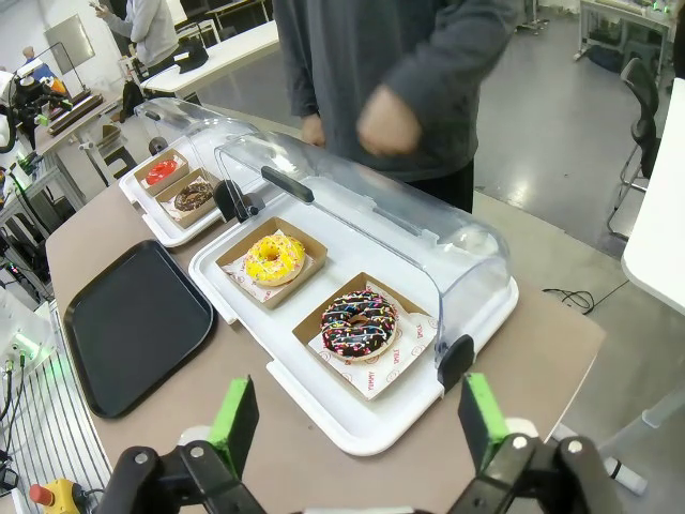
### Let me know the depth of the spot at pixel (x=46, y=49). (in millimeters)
3161 millimeters.

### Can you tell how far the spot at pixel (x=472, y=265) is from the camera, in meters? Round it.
0.35 meters.

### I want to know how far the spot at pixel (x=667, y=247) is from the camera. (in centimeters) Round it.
47 centimeters.

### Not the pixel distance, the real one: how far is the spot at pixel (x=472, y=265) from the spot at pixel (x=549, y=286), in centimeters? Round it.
131 centimeters.

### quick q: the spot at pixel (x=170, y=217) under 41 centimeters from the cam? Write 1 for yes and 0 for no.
0

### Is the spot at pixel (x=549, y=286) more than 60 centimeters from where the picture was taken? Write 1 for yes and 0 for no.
1

